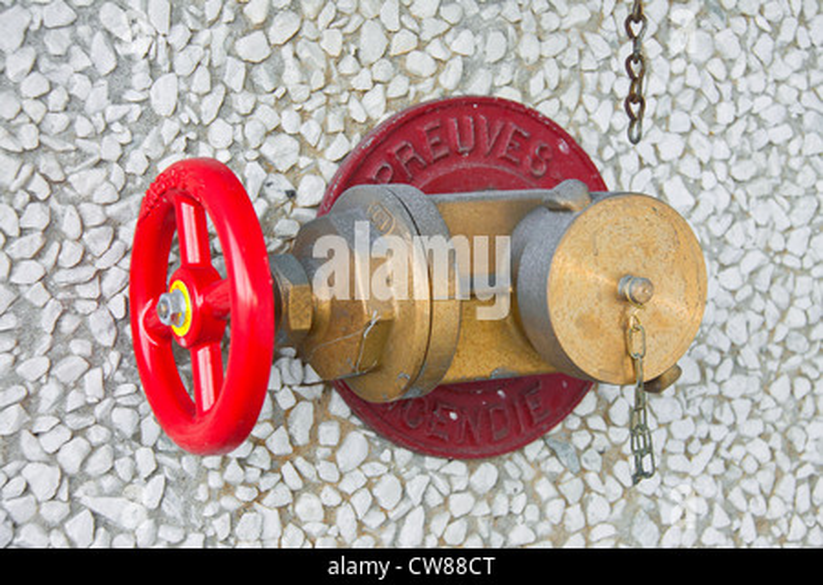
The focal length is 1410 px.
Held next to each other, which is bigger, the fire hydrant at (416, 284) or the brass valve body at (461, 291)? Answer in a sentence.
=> bigger is the fire hydrant
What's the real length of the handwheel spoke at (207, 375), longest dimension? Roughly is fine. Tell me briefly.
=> About 0.03 m, I think.
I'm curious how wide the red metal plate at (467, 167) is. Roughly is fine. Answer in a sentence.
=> I'd put it at 0.20 m.
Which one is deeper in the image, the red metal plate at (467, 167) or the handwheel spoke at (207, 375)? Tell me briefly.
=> Farther: the red metal plate
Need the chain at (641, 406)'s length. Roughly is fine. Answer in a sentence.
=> It comes to about 0.08 m.
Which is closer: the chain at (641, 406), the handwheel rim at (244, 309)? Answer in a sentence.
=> It looks like the handwheel rim is nearer.
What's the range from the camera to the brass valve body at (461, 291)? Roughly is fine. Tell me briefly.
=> Depth: 0.70 m.
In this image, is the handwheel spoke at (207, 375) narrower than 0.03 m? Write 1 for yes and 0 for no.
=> 1
